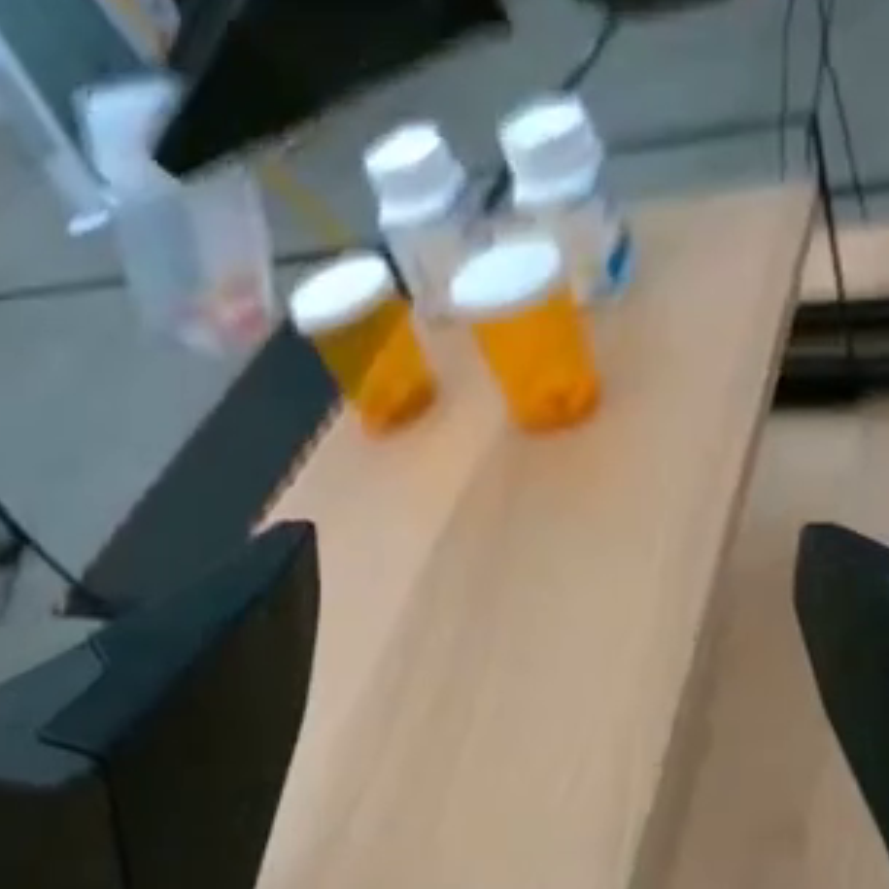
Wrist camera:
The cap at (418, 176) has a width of 4 centimeters.
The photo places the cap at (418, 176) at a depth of 44 centimeters.
